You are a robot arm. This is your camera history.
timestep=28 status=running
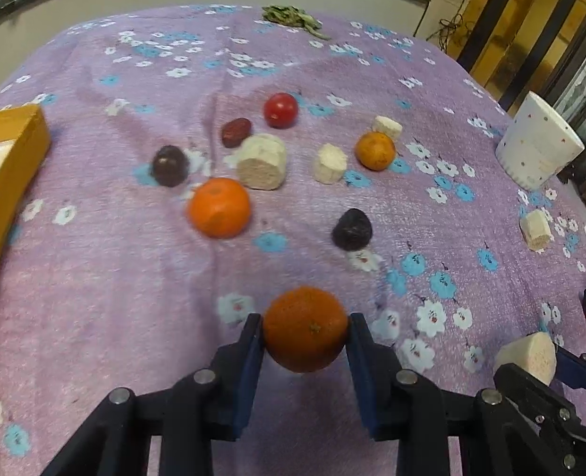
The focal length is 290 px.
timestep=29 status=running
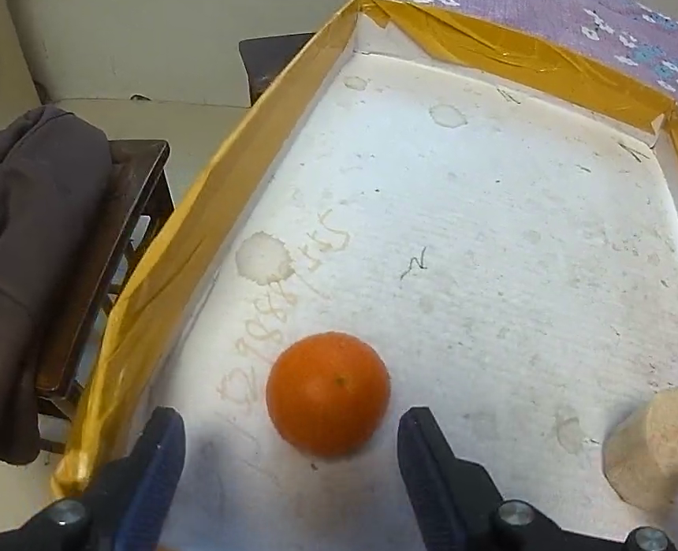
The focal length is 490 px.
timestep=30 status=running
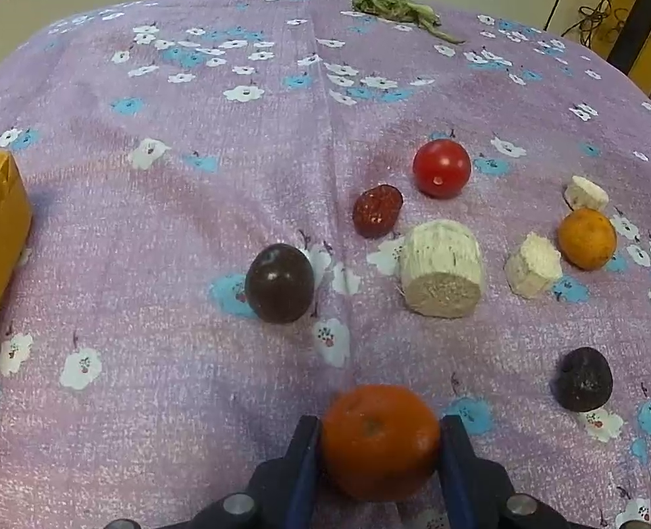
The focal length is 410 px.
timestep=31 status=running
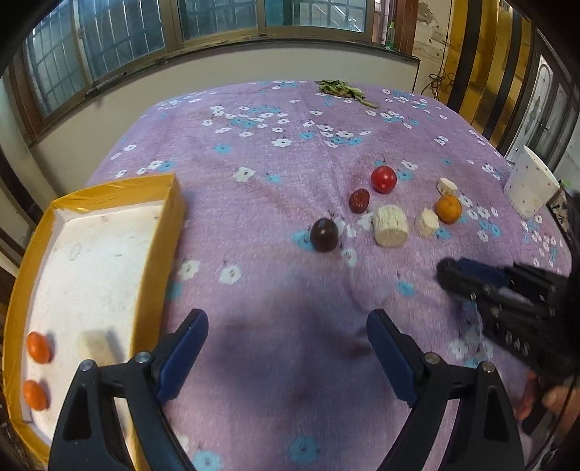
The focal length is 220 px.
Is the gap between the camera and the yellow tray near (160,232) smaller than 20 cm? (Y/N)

Y

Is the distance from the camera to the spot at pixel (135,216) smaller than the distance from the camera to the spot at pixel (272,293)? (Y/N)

N

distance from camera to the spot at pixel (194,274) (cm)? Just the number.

17.7

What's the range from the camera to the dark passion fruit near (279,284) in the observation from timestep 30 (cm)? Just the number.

13.8

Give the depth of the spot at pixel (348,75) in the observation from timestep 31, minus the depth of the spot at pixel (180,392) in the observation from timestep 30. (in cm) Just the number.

79.4

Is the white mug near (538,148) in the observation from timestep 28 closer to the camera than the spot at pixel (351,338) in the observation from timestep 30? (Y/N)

N

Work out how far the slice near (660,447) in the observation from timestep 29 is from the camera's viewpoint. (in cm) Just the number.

12.0

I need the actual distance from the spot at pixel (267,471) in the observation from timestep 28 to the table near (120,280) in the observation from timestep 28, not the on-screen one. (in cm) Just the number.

12.6

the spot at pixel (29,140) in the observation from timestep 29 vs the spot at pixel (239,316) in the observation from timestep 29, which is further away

spot at pixel (29,140) in the observation from timestep 29

